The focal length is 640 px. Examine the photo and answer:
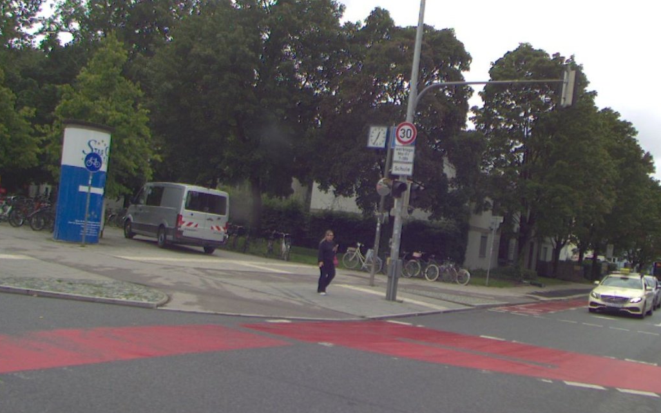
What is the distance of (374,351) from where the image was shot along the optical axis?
895cm

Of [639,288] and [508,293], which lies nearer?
[639,288]

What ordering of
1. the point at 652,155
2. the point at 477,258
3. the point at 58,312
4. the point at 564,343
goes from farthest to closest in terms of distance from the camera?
1. the point at 652,155
2. the point at 477,258
3. the point at 564,343
4. the point at 58,312

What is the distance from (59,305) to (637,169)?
154 feet

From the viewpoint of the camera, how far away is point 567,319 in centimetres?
1793

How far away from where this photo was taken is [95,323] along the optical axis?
8.42 m

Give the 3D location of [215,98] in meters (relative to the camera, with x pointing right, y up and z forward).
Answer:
(-5.35, 4.87, 30.75)

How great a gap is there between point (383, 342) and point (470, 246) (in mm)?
31039

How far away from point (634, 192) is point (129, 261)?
136 feet

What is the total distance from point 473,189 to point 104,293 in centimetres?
2716

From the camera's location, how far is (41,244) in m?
19.5

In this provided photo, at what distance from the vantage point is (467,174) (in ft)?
102

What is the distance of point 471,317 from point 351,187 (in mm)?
21857

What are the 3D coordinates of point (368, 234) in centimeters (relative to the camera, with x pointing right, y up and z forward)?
(237, -166, 3849)

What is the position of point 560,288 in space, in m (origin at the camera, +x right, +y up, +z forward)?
(13.10, -4.48, 35.19)

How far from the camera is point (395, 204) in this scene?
30459mm

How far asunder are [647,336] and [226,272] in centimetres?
1128

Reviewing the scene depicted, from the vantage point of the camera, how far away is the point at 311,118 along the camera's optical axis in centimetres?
3130

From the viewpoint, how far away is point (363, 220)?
38692 millimetres

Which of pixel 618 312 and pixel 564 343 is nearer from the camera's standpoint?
pixel 564 343

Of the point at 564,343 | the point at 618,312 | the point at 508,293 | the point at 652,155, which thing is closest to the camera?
the point at 564,343

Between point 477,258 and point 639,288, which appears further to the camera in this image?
point 477,258

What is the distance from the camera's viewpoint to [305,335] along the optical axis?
31.8 ft
